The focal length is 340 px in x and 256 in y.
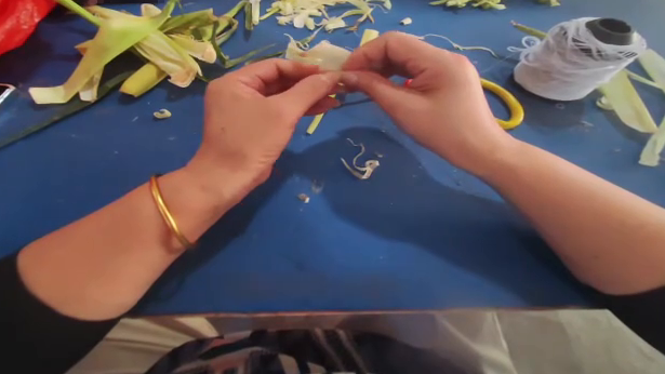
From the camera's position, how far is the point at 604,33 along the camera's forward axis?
0.27 meters

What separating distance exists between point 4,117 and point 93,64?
105 millimetres

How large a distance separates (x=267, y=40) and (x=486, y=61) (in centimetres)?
25.6

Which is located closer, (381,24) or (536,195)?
(536,195)

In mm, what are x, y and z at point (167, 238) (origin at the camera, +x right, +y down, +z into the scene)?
(-94, 37, 206)

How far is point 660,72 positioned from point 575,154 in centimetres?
18.8

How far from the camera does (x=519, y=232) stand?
0.30m

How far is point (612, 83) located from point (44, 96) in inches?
22.07

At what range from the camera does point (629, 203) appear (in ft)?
0.72

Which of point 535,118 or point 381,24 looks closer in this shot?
point 535,118

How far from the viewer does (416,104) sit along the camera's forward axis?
0.662 feet

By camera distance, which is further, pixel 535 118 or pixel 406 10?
pixel 406 10

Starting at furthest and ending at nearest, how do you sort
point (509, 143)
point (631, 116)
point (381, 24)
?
point (381, 24)
point (631, 116)
point (509, 143)

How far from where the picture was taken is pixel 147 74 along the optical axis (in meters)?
0.31

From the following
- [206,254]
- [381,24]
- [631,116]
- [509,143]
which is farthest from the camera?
[381,24]

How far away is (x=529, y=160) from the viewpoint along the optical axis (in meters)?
0.22

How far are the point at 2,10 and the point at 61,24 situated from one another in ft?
0.39

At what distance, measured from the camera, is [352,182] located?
301mm

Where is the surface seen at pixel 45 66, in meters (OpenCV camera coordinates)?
(-0.328, -0.173, 0.328)

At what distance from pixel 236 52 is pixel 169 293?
1.005 feet

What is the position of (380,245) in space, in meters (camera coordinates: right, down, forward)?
(0.034, 0.052, 0.285)

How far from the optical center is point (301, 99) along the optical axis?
0.647 ft

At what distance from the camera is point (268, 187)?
0.29 metres
